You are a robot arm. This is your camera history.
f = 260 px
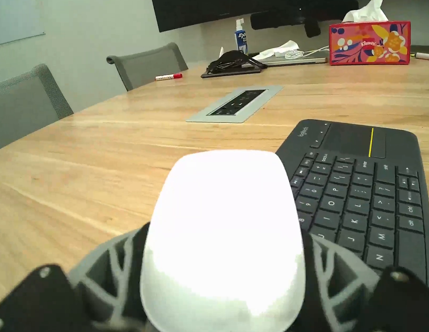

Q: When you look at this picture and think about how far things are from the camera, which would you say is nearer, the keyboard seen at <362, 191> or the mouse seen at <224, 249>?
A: The mouse
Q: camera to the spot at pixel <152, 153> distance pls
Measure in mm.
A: Roughly 376 millimeters
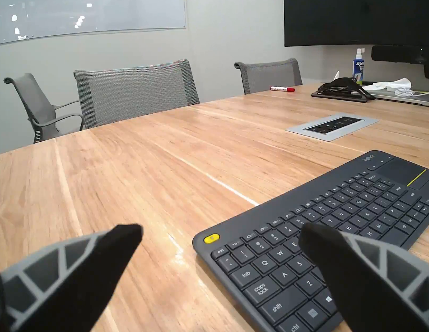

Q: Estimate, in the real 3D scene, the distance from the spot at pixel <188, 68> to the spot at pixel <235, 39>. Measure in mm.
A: Roughly 1259 millimeters
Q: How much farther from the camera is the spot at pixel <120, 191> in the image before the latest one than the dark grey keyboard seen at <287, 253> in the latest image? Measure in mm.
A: 78 millimeters
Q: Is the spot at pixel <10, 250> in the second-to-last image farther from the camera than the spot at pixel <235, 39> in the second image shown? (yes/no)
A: No
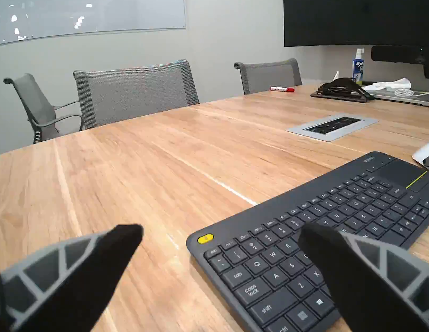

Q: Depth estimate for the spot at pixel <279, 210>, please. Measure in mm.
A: Roughly 272 millimeters
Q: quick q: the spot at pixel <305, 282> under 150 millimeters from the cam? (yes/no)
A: No
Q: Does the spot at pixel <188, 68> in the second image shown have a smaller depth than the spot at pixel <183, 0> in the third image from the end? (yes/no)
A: Yes
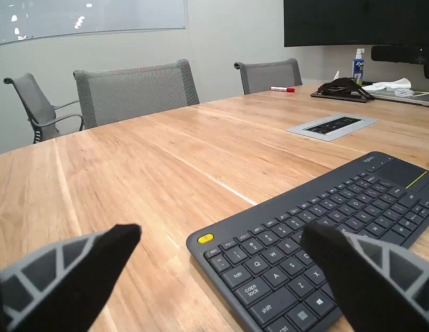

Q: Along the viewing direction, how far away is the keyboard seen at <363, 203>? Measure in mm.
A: Roughly 272 millimeters
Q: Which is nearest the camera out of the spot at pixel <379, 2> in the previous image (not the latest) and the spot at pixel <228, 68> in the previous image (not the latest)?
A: The spot at pixel <379, 2> in the previous image (not the latest)
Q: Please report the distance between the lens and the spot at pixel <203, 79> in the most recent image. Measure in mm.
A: Roughly 2673 millimeters
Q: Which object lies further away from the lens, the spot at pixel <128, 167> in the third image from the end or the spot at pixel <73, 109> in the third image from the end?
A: The spot at pixel <73, 109> in the third image from the end
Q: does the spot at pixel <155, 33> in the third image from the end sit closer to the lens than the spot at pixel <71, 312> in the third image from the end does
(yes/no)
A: No
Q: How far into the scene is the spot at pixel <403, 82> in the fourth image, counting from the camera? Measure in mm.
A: Roughly 914 millimeters
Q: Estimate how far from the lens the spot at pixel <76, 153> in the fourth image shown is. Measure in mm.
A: Roughly 568 millimeters
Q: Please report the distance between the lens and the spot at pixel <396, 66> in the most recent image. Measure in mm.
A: Roughly 1164 millimeters
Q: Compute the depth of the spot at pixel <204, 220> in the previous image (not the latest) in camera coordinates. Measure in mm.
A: Roughly 304 millimeters
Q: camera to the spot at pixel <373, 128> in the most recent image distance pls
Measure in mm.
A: Roughly 576 millimeters
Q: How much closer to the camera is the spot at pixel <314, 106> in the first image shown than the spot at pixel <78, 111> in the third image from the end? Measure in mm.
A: 1813 millimeters
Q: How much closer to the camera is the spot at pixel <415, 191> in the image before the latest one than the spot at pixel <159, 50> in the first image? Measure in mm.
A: 946 millimeters
